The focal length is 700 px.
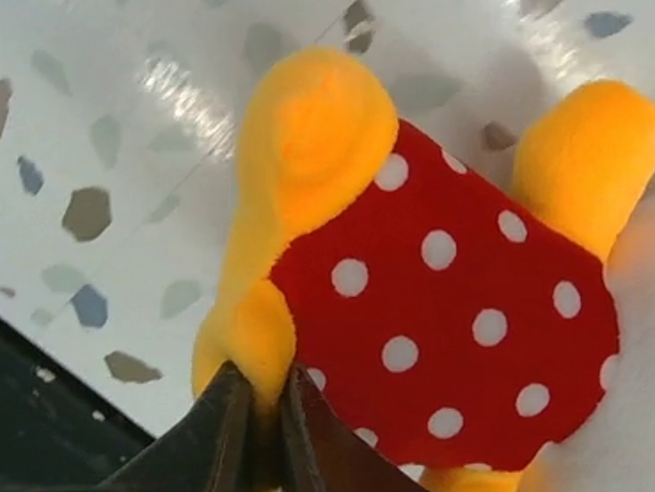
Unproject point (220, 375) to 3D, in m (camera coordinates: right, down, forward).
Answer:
(-0.020, 0.024, 0.128)

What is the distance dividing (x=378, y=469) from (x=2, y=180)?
0.554ft

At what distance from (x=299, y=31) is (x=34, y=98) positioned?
79mm

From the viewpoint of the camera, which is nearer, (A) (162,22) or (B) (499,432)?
(B) (499,432)

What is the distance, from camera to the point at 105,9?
19.3 centimetres

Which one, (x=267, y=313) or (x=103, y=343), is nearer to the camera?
(x=267, y=313)

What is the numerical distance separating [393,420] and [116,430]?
13.1 cm

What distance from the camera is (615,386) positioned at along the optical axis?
164 mm

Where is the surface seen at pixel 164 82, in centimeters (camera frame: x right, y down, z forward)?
(-4.7, -4.7, 20.0)

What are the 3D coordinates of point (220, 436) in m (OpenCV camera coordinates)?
(-0.015, 0.027, 0.097)

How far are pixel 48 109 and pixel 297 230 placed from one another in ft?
0.327

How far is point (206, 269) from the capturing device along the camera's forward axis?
22.2 centimetres

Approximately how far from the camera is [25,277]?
0.221 m

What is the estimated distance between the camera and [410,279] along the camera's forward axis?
15.0 cm

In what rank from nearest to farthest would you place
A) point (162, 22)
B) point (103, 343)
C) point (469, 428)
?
1. point (469, 428)
2. point (162, 22)
3. point (103, 343)

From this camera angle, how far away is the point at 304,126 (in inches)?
5.52

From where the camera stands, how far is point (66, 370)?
0.233 meters

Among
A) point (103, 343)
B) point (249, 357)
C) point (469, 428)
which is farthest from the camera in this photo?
point (103, 343)

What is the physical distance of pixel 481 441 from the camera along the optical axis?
156 millimetres

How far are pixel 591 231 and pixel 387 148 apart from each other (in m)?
0.054

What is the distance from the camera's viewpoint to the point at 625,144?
0.164 m

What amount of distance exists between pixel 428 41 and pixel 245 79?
0.170 ft

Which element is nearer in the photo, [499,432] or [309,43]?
[499,432]
